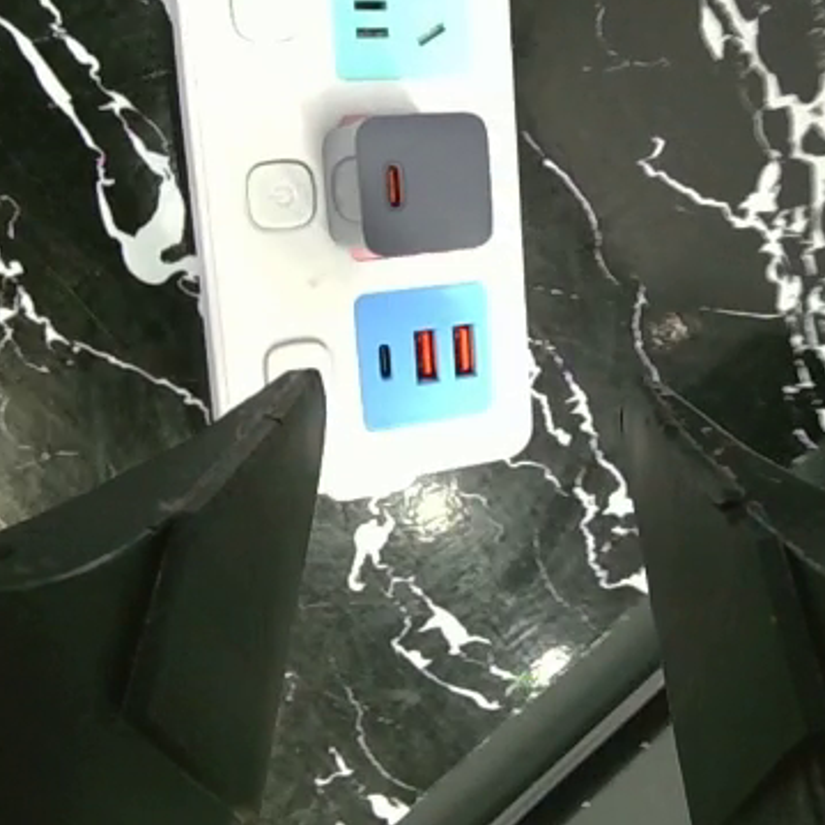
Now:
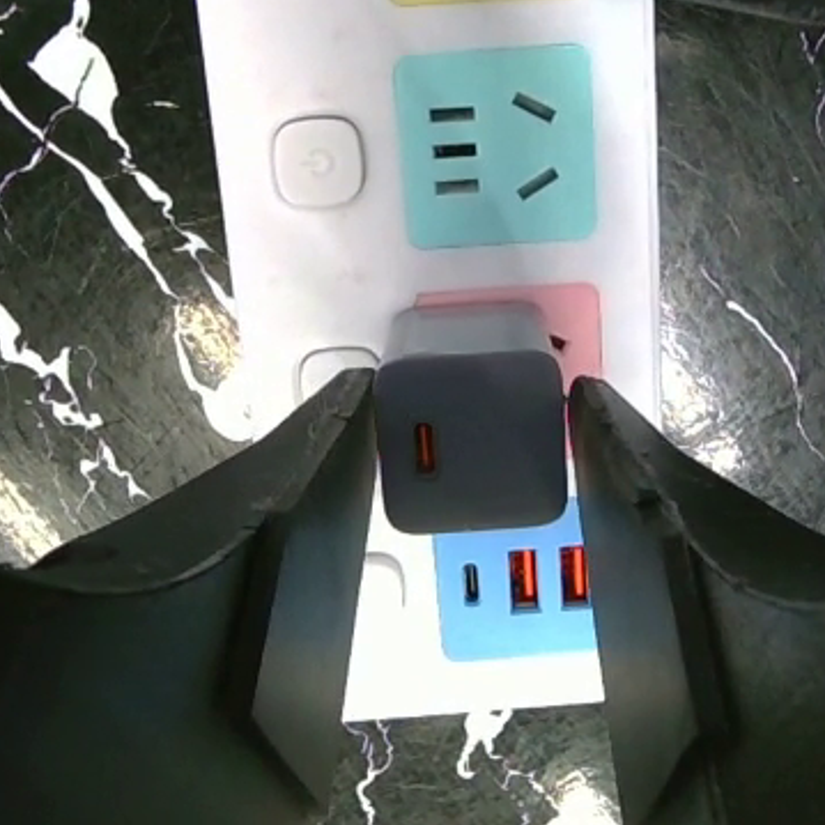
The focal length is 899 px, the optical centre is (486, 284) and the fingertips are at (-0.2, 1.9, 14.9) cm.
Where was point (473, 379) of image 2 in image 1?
[427, 134]
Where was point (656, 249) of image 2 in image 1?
[513, 91]
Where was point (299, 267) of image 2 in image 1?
[251, 91]
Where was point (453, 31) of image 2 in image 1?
out of view
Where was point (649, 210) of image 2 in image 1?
[506, 67]
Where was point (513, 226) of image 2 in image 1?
[414, 66]
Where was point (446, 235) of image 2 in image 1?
[365, 70]
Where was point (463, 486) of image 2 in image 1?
[423, 214]
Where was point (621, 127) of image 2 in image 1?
out of view
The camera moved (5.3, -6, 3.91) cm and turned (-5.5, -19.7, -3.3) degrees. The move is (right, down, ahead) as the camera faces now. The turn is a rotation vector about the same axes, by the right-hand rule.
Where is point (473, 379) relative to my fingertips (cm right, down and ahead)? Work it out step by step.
Match in image 1: (427, 134)
Lens distortion: small
Without the rotation = (427, 134) rotated by (5.5, 19.7, 3.3) degrees = (757, 41)
Disparity in y = 41 - 379 = -338 px
Pixels from centre = 41 - 284 = -243 px
Depth = (focal length · move down - pixels from centre · move ahead) / disparity = (899 · (-6) - (-243) · 3.91) / (-338) = (-5394 - (-950.13)) / (-338) = -4443.87 / (-338) = 13.1 cm
Right of the camera = (x - centre x) · depth / focal length = (473 - 486) · 13.1 / 899 = -0.2 cm
Down from the camera = (y - centre y) · depth / focal length = (379 - 284) · 13.1 / 899 = 1.4 cm
Offset = (right, down, depth) - fingertips = (-0.2, 1.4, 13.1) - (-0.2, 1.9, 14.9) = (0.0, -0.5, -1.8) cm
Is that point where the fingertips would close? maybe
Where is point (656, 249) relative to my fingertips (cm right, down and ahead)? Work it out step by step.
Match in image 1: (513, 91)
Lens distortion: small
Without the rotation = (513, 91) rotated by (5.5, 19.7, 3.3) degrees = (860, -9)
Disparity in y = -9 - 249 = -258 px
Pixels from centre = -9 - 284 = -293 px
Depth = (focal length · move down - pixels from centre · move ahead) / disparity = (899 · (-6) - (-293) · 3.91) / (-258) = (-5394 - (-1145.63)) / (-258) = -4248.37 / (-258) = 16.5 cm
Right of the camera = (x - centre x) · depth / focal length = (656 - 486) · 16.5 / 899 = 3.1 cm
Down from the camera = (y - centre y) · depth / focal length = (249 - 284) · 16.5 / 899 = -0.6 cm
Offset = (right, down, depth) - fingertips = (3.1, -0.6, 16.5) - (-0.2, 1.9, 14.9) = (3.3, -2.5, 1.6) cm
Is that point where the fingertips would close? no
